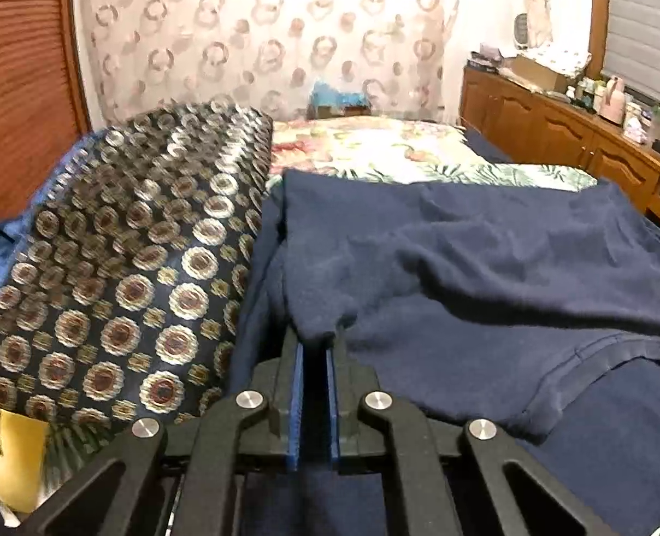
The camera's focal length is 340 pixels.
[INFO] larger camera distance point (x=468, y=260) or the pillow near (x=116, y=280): Point (x=468, y=260).
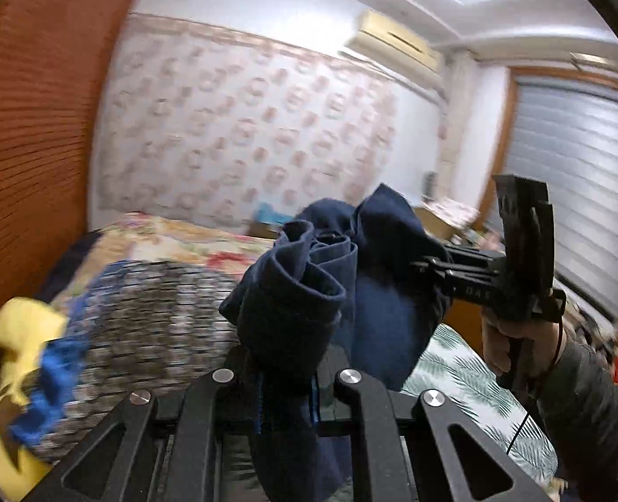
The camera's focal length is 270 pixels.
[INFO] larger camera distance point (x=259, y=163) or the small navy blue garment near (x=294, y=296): Point (x=259, y=163).
